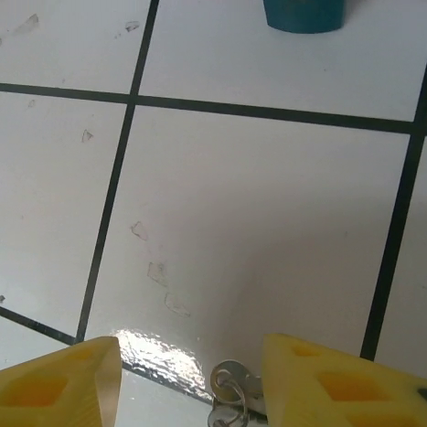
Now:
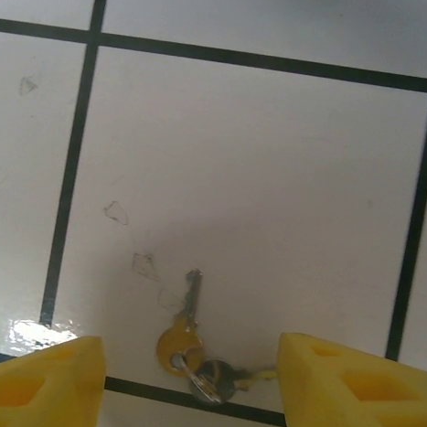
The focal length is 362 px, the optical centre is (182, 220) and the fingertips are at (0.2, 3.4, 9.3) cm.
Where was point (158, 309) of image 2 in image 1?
[164, 309]
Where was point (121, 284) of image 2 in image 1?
[139, 286]
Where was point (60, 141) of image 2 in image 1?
[105, 175]
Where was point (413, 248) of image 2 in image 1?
[388, 276]
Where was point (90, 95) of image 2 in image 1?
[127, 142]
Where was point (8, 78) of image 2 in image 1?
[75, 130]
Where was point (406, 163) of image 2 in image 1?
[383, 197]
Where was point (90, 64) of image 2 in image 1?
[129, 119]
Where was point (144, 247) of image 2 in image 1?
[158, 258]
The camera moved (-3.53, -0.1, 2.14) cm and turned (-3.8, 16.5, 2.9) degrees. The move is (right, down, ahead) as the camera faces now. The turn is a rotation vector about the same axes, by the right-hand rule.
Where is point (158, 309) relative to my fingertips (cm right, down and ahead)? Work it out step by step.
In image 1: (164, 309)
Lens distortion: small
Without the rotation = (164, 309) rotated by (3.8, -16.5, -2.9) degrees = (60, 292)
Shift in x = 60 - 158 = -98 px
Pixels from centre = 60 - 182 = -122 px
Depth = (focal length * move right - pixels from centre * move ahead) / shift = (362 * (-3.53) - (-122) * 2.14) / (-98) = (-1277.86 - (-261.08)) / (-98) = -1016.78 / (-98) = 10.4 cm
Right of the camera = (x - centre x) * depth / focal length = (158 - 182) * 10.4 / 362 = -0.7 cm
Down from the camera = (y - centre y) * depth / focal length = (309 - 220) * 10.4 / 362 = 2.6 cm
From the fingertips = (right, down, depth) - fingertips = (-0.7, 2.6, 10.4) - (0.2, 3.4, 9.3) = (-0.9, -0.8, 1.1) cm
Between the fingers? maybe
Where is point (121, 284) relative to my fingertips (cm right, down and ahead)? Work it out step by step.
In image 1: (139, 286)
Lens distortion: small
Without the rotation = (139, 286) rotated by (3.8, -16.5, -2.9) degrees = (31, 271)
Shift in x = 31 - 121 = -90 px
Pixels from centre = 31 - 182 = -151 px
Depth = (focal length * move right - pixels from centre * move ahead) / shift = (362 * (-3.53) - (-151) * 2.14) / (-90) = (-1277.86 - (-323.14)) / (-90) = -954.72 / (-90) = 10.6 cm
Right of the camera = (x - centre x) * depth / focal length = (121 - 182) * 10.6 / 362 = -1.8 cm
Down from the camera = (y - centre y) * depth / focal length = (284 - 220) * 10.6 / 362 = 1.9 cm
From the fingertips = (right, down, depth) - fingertips = (-1.8, 1.9, 10.6) - (0.2, 3.4, 9.3) = (-2.0, -1.5, 1.3) cm
Between the fingers? no
